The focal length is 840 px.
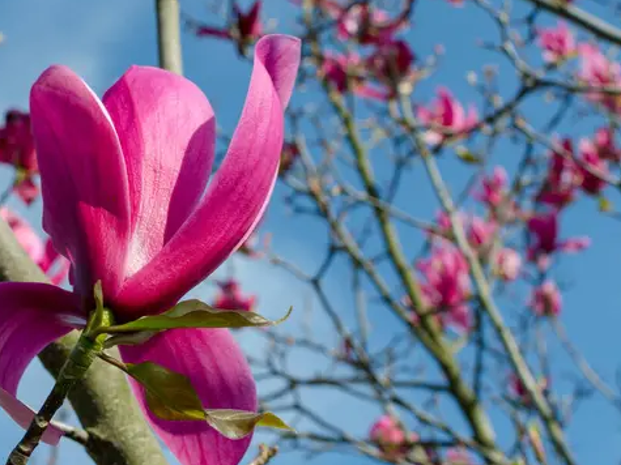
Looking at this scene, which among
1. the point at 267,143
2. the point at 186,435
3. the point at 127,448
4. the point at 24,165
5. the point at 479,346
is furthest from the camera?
the point at 479,346

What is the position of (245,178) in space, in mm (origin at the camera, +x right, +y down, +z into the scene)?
(-36, -30, 463)

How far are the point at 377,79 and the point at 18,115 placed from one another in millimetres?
2004

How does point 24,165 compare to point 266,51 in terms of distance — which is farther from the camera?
point 24,165

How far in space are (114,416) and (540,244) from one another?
9.70 ft

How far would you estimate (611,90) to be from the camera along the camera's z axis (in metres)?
2.17

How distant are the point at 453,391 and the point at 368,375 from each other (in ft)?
1.97

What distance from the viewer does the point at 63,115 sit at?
0.46 meters

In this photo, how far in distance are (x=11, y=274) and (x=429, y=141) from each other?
2.64m

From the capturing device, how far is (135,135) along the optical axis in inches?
20.0

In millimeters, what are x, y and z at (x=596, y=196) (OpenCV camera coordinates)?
(1022, -129, 3017)

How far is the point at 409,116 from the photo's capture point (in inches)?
129

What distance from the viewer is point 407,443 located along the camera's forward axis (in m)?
2.36

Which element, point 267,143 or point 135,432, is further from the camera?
point 135,432

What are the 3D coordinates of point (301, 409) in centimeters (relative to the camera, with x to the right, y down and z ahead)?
(-3, 56, 267)

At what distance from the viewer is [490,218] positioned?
3.67m

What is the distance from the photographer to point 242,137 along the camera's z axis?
458mm

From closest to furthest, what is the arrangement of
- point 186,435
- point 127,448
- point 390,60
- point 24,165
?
point 186,435
point 127,448
point 24,165
point 390,60

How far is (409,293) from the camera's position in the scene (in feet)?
11.9

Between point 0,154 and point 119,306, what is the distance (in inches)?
51.2

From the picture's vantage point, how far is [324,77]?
3.87m

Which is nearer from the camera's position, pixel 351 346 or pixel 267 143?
pixel 267 143

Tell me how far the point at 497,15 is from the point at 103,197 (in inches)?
81.8
